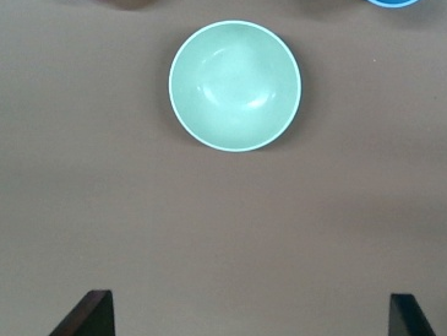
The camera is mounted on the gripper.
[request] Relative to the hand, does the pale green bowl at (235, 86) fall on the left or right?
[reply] Left.
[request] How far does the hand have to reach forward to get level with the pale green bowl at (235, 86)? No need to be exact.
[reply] The pale green bowl at (235, 86): 38 centimetres.
